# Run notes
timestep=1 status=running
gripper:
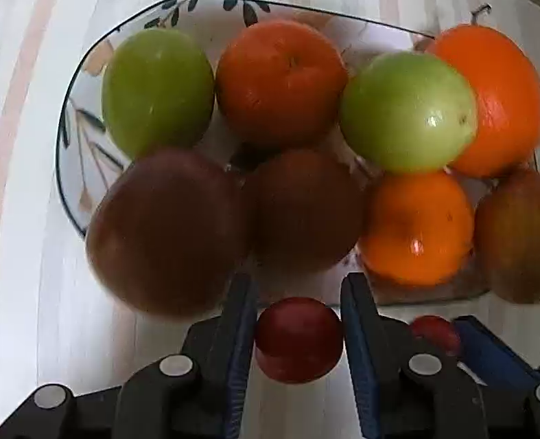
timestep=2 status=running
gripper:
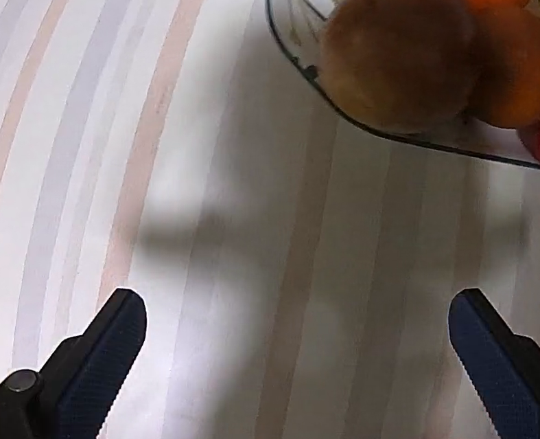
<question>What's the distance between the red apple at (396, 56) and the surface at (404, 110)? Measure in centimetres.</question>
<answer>Around 1.9 cm, point to point.</answer>
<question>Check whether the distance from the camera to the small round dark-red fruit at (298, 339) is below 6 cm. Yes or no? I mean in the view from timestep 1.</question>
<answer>no</answer>
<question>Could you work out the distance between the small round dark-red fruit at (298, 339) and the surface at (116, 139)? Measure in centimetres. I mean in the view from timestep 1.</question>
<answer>Estimated: 11.5 cm.</answer>
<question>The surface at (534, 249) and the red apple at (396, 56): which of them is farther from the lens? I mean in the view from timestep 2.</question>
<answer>The surface at (534, 249), I'd say.</answer>
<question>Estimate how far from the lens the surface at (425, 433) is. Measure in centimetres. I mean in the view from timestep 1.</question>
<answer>Roughly 6.7 cm from the viewpoint.</answer>
